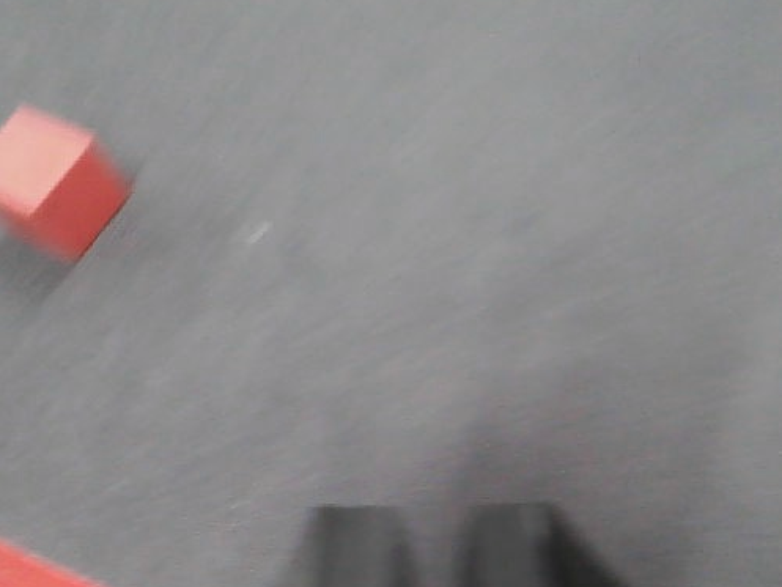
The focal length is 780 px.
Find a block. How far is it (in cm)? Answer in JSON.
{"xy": [43, 173], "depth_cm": 28.0}
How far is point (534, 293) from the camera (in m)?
0.289
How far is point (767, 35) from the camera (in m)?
0.334
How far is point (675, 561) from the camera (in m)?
0.247
